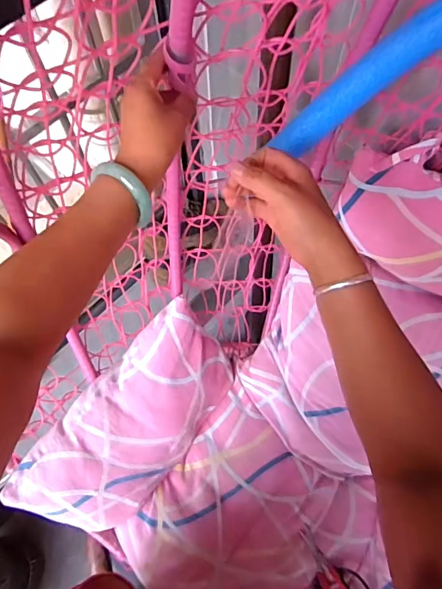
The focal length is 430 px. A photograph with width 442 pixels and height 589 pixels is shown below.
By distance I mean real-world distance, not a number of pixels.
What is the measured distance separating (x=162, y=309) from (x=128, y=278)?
0.088m

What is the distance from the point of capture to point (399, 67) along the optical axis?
1.296 feet

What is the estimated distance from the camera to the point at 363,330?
372 mm

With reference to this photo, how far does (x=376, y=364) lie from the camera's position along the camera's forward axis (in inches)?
14.47

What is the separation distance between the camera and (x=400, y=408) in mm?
356

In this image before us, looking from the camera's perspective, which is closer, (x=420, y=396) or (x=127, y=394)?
(x=420, y=396)

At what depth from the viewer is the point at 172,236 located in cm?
70.9

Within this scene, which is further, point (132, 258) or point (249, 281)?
point (249, 281)

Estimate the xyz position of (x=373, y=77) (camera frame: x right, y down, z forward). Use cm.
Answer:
(14.2, -20.2, 40.8)

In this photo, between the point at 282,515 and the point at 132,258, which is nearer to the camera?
the point at 132,258

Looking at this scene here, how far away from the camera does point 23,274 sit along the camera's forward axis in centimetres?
30.1

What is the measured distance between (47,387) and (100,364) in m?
0.099

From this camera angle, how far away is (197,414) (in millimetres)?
793

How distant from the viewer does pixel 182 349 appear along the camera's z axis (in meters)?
0.768

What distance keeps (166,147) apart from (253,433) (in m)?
0.612

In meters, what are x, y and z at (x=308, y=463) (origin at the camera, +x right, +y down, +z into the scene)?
(0.165, 0.319, 0.824)

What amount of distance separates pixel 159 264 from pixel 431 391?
19.58 inches

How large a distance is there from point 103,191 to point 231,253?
444mm

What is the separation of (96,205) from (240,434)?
599 millimetres

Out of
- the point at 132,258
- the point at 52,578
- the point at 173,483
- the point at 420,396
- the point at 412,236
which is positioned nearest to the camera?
the point at 420,396

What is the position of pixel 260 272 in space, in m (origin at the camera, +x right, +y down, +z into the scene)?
(0.074, -0.042, 0.831)

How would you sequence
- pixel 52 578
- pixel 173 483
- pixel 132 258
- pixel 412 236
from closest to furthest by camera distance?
pixel 412 236, pixel 132 258, pixel 173 483, pixel 52 578

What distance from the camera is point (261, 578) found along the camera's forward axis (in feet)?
2.475
